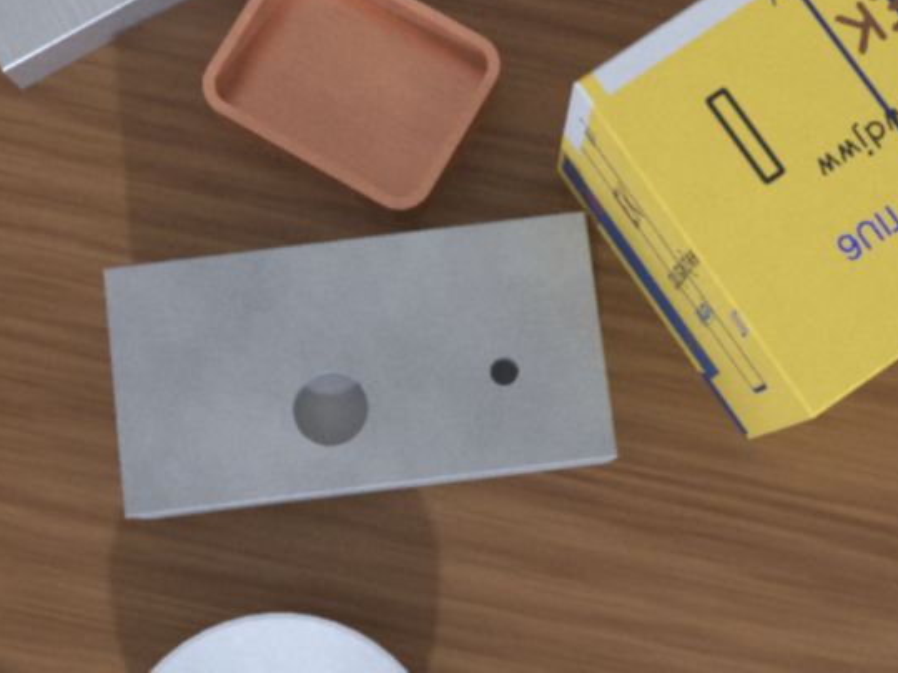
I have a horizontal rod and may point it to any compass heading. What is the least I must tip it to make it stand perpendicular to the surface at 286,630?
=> 32°
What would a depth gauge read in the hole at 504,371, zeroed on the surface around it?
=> 1.0cm
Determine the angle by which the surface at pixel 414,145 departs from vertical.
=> 90°
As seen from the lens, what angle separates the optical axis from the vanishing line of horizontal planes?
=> 83°
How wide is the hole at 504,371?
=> 0.7cm
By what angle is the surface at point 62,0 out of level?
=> 0°
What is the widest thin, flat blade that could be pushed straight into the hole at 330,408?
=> 1.9cm
